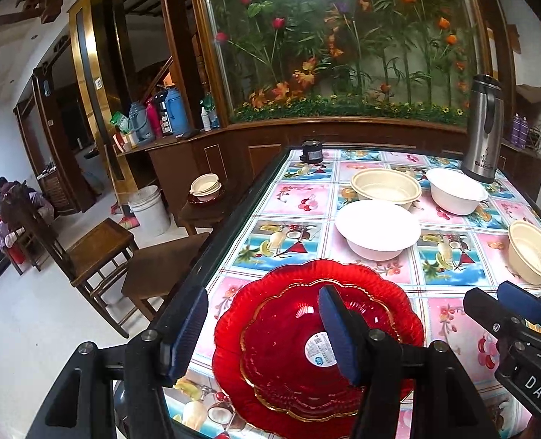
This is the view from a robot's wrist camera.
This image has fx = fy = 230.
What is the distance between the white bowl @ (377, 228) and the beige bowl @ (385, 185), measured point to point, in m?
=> Approx. 0.160 metres.
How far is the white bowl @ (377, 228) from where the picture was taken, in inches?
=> Approx. 13.7 inches.
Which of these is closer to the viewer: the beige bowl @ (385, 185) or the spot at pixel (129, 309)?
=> The beige bowl @ (385, 185).
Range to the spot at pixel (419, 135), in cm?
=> Approx. 112.0 centimetres.
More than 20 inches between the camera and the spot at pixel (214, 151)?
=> Yep.
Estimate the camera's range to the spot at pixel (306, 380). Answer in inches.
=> Approx. 7.1 inches.
